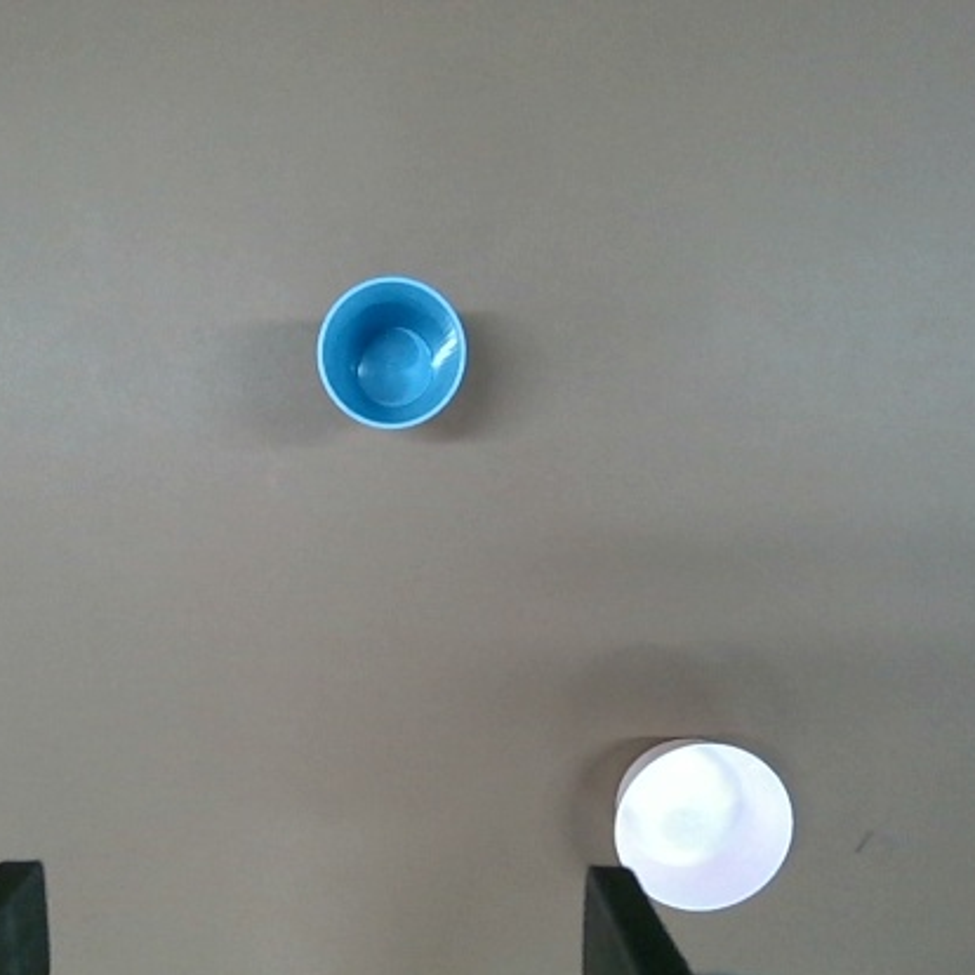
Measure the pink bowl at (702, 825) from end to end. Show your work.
True size: about 12.1 cm
Endpoints: (615, 825), (794, 825)
Size in the image = 794 - 615 = 179 px
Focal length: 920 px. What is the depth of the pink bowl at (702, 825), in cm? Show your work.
Depth = focal length * true size / size in the image = 920 * 12.1 / 179 = 62.2 cm
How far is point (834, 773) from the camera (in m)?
0.651
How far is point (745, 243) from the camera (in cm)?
59.5
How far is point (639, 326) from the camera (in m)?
0.605
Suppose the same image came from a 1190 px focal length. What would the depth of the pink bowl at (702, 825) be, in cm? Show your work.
Depth = focal length * true size / size in the image = 1190 * 12.1 / 179 = 80.4 cm
